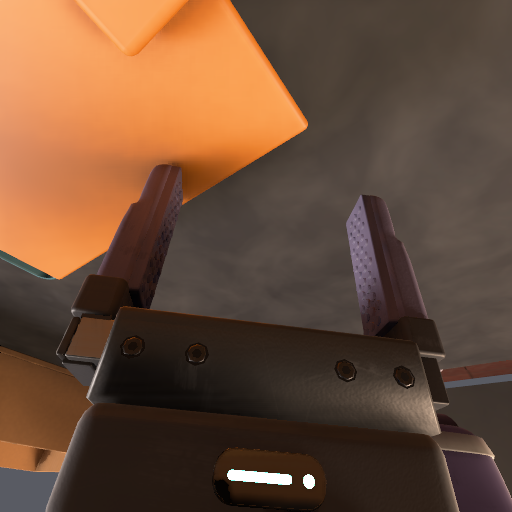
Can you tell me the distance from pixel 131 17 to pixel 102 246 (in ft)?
0.366

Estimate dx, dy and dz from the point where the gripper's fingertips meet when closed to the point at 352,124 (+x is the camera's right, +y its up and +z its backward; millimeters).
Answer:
(40, 38, -21)

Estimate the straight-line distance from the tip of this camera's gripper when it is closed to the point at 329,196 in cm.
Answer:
6.7

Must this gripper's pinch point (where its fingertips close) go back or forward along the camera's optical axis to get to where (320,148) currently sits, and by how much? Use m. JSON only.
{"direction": "forward", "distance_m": 0.032}

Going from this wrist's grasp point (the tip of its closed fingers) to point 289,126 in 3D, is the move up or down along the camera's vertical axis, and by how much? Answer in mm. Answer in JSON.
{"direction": "up", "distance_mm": 19}

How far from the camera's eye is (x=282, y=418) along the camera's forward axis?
6.0 cm

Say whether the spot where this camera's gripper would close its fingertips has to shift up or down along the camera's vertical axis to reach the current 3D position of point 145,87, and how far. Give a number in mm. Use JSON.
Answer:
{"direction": "up", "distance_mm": 28}

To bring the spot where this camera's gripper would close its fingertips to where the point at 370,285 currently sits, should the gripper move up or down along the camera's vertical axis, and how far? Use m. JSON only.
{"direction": "down", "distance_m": 0.034}

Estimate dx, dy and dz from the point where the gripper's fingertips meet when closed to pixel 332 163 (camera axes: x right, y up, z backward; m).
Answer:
(0.035, 0.024, -0.038)

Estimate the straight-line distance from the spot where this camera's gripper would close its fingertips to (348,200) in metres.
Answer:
0.075

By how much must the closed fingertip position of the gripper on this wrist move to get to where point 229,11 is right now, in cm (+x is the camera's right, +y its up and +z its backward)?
(-1.2, 3.9, 4.6)

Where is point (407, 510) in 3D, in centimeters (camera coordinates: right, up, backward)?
(2.5, -4.3, -5.3)

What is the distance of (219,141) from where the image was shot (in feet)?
0.364

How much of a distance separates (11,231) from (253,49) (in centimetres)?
14.6

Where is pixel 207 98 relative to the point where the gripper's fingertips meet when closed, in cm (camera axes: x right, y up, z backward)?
(-2.1, 2.5, 2.8)

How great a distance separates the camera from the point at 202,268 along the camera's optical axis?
246mm

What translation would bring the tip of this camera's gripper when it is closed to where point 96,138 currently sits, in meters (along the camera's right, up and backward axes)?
(-0.062, 0.018, 0.014)

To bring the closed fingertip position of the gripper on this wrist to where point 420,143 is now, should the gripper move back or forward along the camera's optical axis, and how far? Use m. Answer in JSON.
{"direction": "forward", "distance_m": 0.026}

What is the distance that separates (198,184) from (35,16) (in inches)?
2.58

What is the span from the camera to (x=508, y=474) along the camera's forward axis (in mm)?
2069
